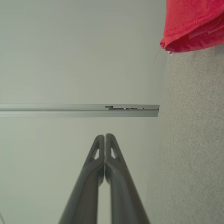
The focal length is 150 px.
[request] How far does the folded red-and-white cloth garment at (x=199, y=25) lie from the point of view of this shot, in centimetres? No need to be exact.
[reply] 15 centimetres
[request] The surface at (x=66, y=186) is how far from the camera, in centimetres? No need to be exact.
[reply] 88 centimetres
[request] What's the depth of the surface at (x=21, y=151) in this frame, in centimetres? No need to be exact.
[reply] 80 centimetres
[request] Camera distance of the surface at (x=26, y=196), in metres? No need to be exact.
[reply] 0.90 metres
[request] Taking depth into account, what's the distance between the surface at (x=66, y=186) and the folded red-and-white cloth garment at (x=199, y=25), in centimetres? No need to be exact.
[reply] 97 centimetres
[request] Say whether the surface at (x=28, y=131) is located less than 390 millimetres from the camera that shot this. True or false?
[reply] False
